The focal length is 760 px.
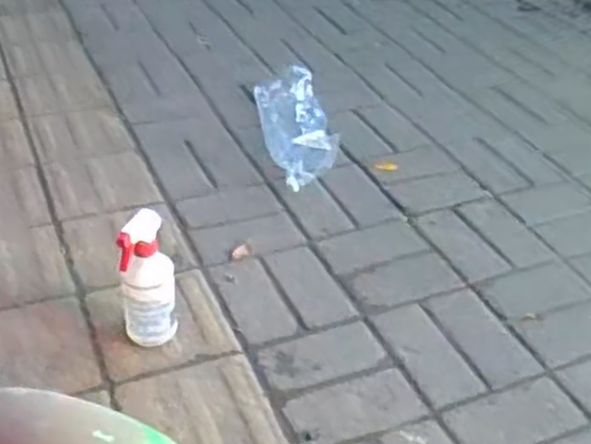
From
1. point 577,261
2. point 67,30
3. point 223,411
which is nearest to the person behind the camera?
point 223,411

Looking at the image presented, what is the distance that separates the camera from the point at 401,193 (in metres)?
1.477

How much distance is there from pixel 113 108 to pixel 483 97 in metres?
0.878

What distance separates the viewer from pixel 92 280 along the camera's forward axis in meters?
1.236

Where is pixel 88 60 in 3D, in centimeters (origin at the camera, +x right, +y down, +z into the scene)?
(-51.2, -39.7, 184.8)

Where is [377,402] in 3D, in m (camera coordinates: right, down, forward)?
(0.114, 0.251, 1.066)

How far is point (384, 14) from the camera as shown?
2296mm

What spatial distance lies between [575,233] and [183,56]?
1.030 metres

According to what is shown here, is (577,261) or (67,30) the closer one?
(577,261)

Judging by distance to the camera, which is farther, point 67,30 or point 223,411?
point 67,30

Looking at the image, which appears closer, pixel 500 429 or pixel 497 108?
pixel 500 429

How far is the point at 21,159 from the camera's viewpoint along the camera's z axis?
148.4 cm

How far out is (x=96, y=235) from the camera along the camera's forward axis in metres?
1.299

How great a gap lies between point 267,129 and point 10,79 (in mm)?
642

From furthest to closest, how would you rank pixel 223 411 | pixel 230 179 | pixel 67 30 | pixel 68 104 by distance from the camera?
pixel 67 30, pixel 68 104, pixel 230 179, pixel 223 411

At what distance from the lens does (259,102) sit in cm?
170.2

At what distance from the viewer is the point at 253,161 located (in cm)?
153.4

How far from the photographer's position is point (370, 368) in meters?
1.117

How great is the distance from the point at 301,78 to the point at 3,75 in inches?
27.67

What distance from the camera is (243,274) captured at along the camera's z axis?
4.113 feet

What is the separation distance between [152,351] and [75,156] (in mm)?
565

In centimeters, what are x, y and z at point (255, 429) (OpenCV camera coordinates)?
(-5.3, 27.4, 100.8)

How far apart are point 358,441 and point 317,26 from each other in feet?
4.712
